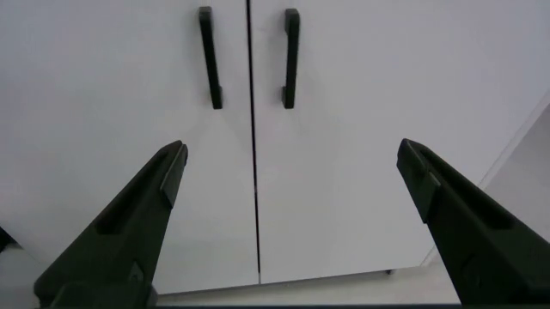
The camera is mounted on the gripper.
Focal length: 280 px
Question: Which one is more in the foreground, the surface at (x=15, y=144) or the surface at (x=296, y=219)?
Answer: The surface at (x=15, y=144)

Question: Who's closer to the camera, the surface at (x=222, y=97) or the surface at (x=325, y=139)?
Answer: The surface at (x=222, y=97)

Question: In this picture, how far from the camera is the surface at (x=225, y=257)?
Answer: 0.576 metres

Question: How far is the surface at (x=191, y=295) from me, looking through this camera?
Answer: 0.691 metres

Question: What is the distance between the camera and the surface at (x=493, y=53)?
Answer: 0.330 metres

